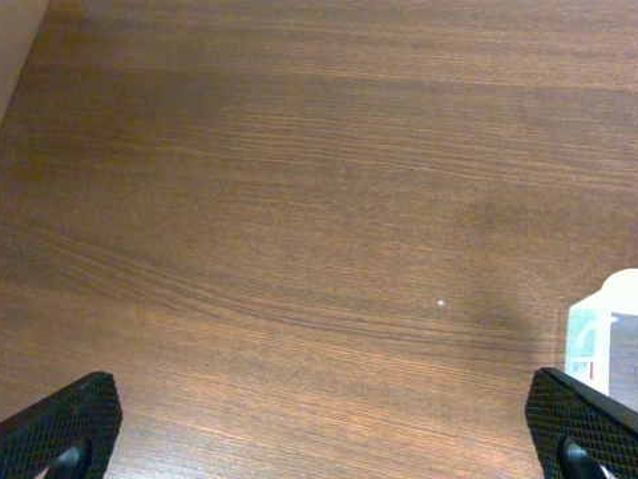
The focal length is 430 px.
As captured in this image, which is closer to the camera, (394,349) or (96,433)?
(96,433)

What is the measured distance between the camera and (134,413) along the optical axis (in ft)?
1.355

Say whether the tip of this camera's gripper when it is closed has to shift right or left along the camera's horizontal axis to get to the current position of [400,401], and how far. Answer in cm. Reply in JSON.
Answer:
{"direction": "right", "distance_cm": 7.0}

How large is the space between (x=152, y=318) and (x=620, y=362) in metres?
0.424

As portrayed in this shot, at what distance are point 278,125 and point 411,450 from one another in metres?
0.342

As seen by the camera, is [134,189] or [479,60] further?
[134,189]

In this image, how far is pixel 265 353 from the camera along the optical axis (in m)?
0.405

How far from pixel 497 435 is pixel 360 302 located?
0.157 meters

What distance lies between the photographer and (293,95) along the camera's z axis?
1.564 feet

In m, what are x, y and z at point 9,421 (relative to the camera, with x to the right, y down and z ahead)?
(-0.050, 0.029, 0.070)

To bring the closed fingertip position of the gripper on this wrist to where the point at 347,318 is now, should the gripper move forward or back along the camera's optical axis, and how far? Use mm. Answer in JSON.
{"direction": "forward", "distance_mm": 303}

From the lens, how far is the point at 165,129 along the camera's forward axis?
0.497 m

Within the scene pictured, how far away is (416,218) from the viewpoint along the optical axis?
0.411 m

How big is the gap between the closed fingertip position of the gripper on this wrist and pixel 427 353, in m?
0.304

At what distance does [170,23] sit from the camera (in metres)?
0.542

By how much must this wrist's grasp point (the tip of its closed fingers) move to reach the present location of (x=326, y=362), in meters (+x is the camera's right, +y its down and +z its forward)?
(0.006, 0.078, 0.296)

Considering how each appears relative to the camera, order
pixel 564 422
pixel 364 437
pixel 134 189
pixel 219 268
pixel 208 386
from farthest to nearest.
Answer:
pixel 134 189 → pixel 219 268 → pixel 208 386 → pixel 364 437 → pixel 564 422

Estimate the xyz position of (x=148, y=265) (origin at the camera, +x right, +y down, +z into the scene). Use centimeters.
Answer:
(-17.8, 2.7, 45.4)

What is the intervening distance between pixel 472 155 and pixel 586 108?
0.117m

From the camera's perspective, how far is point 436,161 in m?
0.423

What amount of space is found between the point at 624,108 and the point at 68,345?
597 mm

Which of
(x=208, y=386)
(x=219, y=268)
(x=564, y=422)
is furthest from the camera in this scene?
(x=219, y=268)

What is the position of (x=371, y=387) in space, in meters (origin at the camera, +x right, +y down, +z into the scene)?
(0.046, 0.130, 0.378)

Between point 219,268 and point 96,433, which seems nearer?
point 96,433

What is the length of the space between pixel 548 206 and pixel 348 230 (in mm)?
185

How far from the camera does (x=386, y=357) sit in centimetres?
38.2

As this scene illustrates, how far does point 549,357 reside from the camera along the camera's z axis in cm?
35.7
